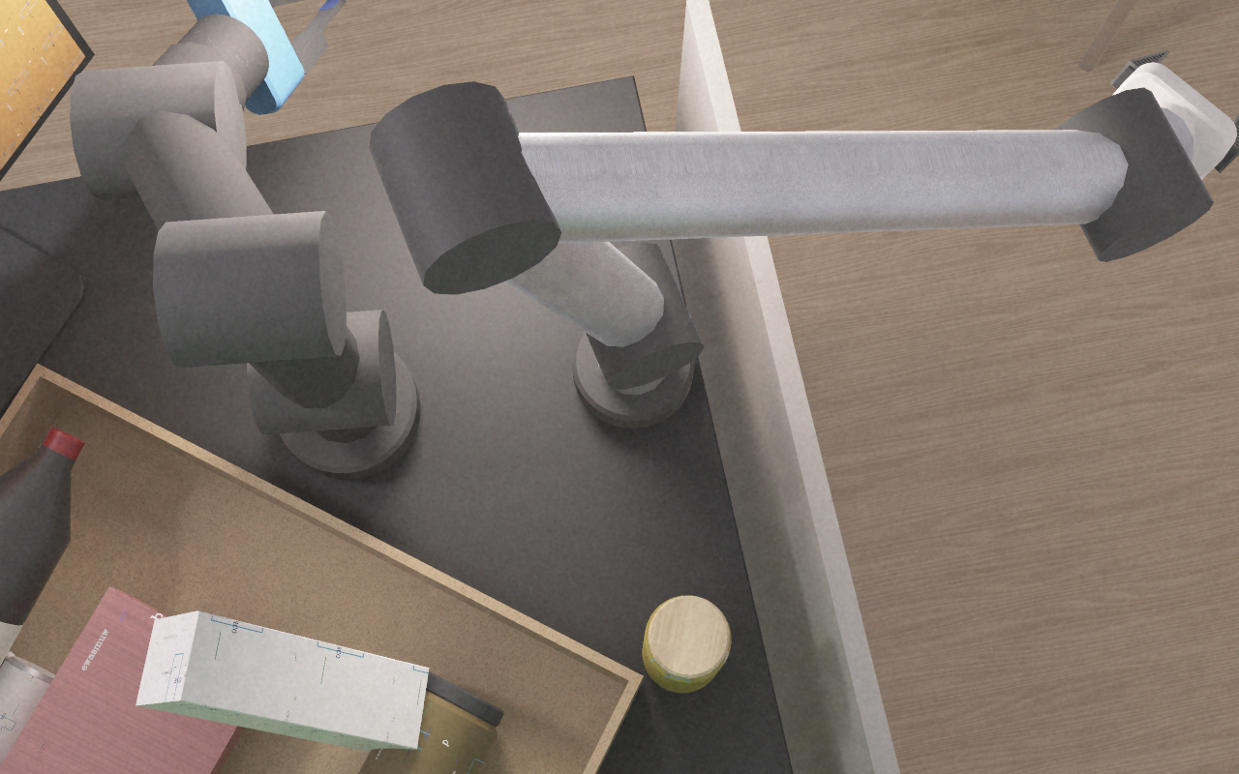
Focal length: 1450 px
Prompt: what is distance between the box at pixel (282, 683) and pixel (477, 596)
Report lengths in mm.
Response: approx. 191 mm

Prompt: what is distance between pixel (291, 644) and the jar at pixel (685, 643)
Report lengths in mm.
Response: approx. 307 mm

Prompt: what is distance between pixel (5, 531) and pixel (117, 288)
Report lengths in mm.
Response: approx. 296 mm

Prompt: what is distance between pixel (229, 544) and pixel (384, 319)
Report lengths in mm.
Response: approx. 265 mm

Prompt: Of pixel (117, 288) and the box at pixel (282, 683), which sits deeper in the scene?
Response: pixel (117, 288)

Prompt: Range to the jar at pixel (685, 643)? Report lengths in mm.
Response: approx. 1150 mm

